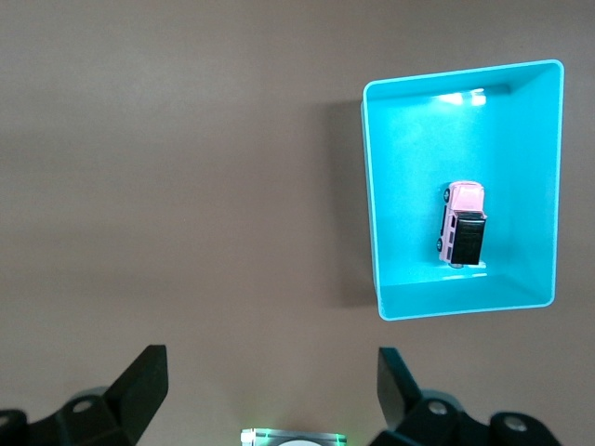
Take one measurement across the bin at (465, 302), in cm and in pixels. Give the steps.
Actual span ≈ 31.9 cm
Edge pixels: (461, 71), (478, 311)
Span in pixels = √((478 − 461)² + (311 − 71)²) = 241 px
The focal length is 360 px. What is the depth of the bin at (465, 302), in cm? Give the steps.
Distance = focal length × actual span / span in pixels = 360 × 31.9 / 241 = 47.7 cm
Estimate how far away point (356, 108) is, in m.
0.54
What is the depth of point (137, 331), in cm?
63.3
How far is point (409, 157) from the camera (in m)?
0.55
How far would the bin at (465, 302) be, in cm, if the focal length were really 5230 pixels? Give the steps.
Distance = focal length × actual span / span in pixels = 5230 × 31.9 / 241 = 692.3 cm
